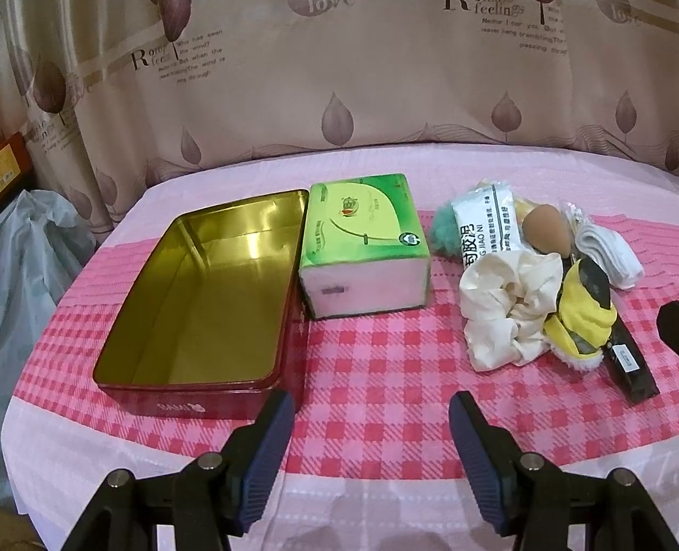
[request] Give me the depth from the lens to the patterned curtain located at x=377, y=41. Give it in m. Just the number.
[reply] 0.406
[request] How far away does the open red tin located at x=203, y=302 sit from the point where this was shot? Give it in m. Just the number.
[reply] 0.320
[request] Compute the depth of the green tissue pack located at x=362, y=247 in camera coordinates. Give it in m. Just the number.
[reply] 0.236
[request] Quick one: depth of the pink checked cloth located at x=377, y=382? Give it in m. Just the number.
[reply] 0.222
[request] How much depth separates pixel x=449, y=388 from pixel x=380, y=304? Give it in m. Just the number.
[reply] 0.055
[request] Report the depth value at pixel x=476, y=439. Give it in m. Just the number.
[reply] 0.081
